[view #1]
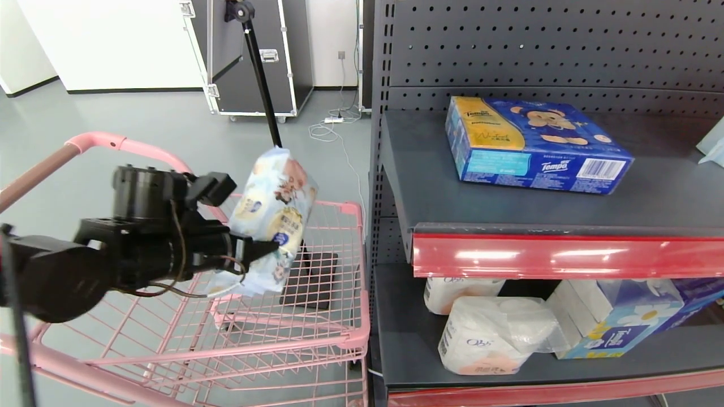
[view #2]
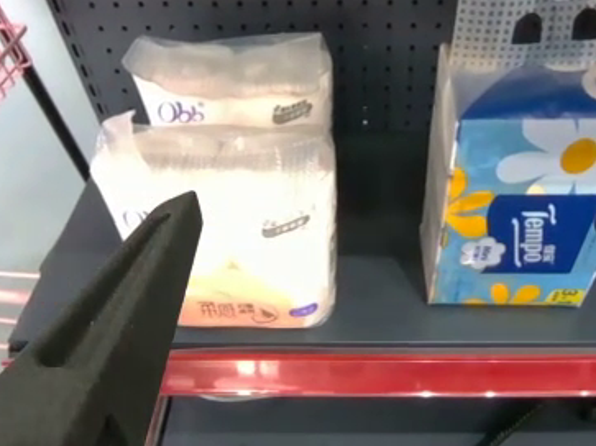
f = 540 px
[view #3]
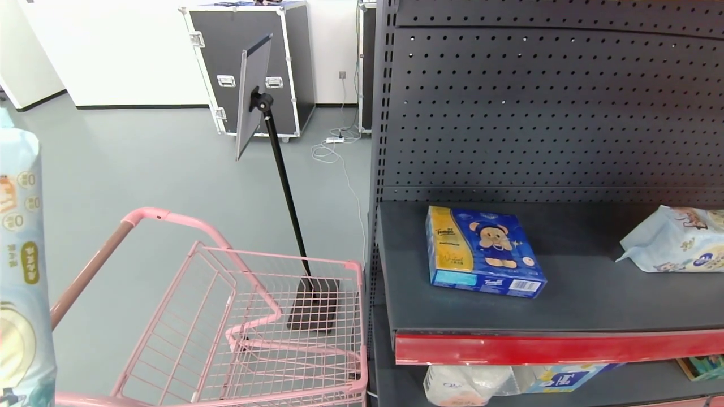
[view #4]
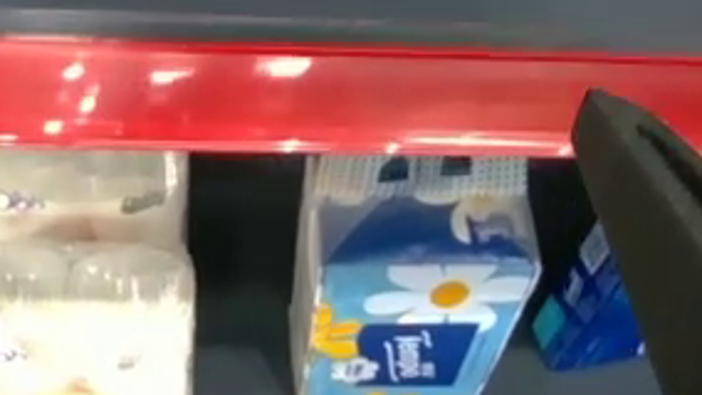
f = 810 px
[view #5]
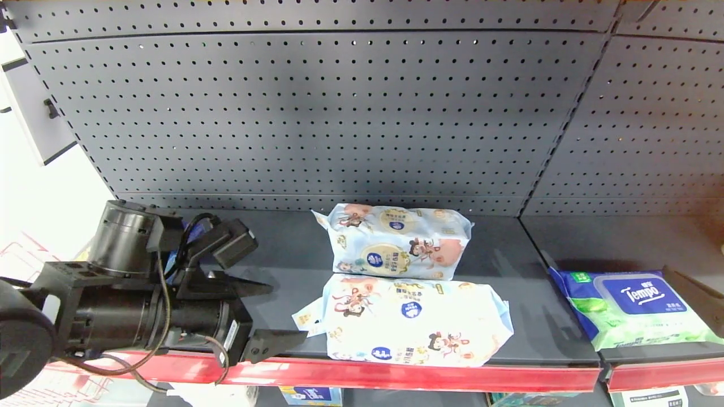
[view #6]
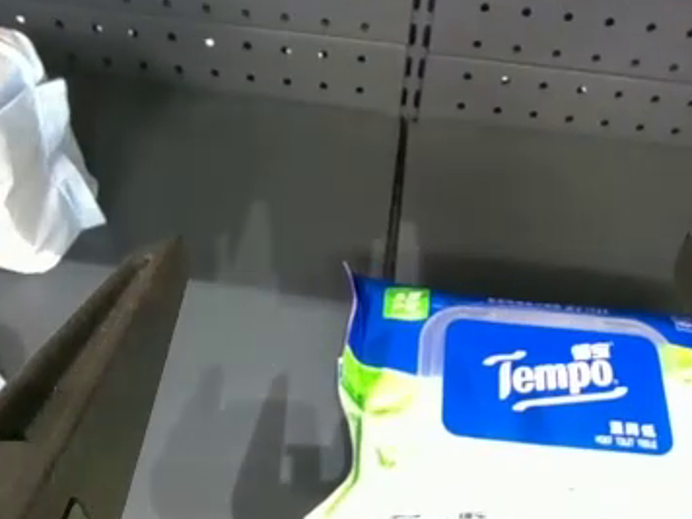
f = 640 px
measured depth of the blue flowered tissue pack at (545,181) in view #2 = 0.352 m
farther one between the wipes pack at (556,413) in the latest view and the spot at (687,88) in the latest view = the spot at (687,88) in the latest view
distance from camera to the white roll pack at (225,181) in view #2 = 0.374 m
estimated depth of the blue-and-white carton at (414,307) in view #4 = 0.540 m
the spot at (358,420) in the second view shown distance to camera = 0.787 m
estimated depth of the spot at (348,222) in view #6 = 0.394 m
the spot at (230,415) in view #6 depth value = 0.316 m
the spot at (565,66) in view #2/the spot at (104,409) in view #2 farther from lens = the spot at (565,66) in view #2
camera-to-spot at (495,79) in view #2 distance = 0.342 m
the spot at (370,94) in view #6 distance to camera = 0.447 m
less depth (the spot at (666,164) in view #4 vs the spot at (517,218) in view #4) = the spot at (666,164) in view #4
